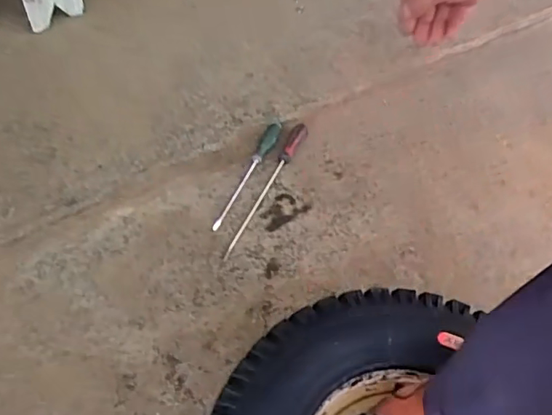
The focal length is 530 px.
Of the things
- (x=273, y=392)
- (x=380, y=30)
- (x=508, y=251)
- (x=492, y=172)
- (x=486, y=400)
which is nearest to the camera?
(x=486, y=400)

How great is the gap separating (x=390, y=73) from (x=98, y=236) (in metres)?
0.851

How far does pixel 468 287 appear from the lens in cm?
96.3

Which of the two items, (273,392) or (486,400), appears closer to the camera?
(486,400)

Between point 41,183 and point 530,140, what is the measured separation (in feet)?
3.737

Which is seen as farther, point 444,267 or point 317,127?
point 317,127

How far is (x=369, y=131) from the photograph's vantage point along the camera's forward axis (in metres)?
1.270

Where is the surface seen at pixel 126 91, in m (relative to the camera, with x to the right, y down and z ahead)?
(-0.339, -0.264, 1.208)

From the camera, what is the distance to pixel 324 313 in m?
0.783

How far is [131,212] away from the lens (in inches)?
42.75

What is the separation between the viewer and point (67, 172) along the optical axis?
110.4 cm

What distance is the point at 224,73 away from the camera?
1.322 meters

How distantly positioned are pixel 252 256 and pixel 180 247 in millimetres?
142

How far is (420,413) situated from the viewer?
631 mm

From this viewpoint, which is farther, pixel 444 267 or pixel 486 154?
pixel 486 154

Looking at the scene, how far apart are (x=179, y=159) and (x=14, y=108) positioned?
1.223ft

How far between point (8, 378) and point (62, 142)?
0.509 metres

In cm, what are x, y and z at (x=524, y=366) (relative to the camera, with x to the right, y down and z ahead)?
(23.4, 14.9, 49.1)

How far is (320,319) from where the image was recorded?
0.774 meters

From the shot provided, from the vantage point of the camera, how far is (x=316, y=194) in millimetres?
1135

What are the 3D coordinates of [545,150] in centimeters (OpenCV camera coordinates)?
(65.9, -14.0, 128.3)

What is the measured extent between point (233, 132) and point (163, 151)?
0.166 metres

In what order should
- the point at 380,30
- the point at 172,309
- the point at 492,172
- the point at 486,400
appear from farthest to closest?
the point at 380,30 → the point at 492,172 → the point at 172,309 → the point at 486,400
